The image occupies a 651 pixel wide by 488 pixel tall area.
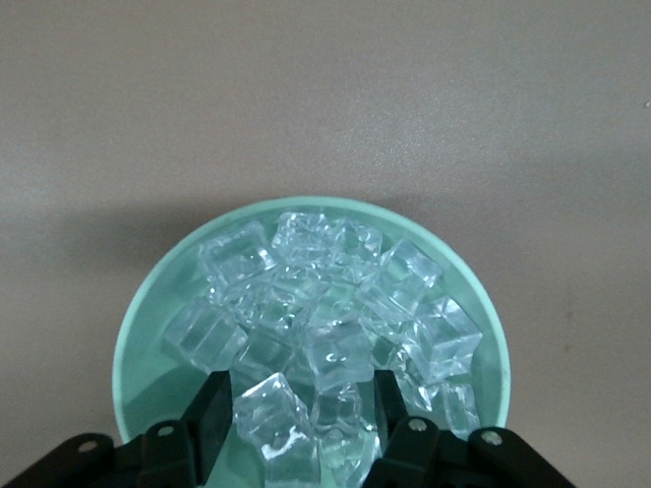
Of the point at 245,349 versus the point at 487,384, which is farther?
the point at 245,349

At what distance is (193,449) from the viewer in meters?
0.116

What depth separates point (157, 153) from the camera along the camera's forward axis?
0.556ft

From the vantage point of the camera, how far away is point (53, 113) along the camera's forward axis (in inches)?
6.58

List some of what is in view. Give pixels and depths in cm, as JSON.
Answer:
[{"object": "bowl", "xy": [142, 305], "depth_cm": 14.0}, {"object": "ice", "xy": [327, 295], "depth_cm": 16.2}]

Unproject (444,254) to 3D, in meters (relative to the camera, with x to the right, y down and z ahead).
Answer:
(0.043, 0.003, 0.145)

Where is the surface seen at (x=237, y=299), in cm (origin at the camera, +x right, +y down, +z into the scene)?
(-3.7, 2.2, 16.0)

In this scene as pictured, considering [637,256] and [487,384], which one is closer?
[487,384]

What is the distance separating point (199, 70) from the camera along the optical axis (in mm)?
165

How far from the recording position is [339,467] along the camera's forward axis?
0.161 meters

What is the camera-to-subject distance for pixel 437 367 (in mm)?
152

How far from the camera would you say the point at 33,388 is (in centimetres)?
18.5

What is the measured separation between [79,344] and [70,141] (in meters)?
0.092

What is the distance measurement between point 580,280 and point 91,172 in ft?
0.733

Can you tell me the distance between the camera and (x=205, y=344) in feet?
0.518

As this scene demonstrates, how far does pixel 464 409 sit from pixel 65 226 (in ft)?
0.604

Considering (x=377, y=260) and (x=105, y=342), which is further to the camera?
(x=105, y=342)

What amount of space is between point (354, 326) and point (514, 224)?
0.277ft
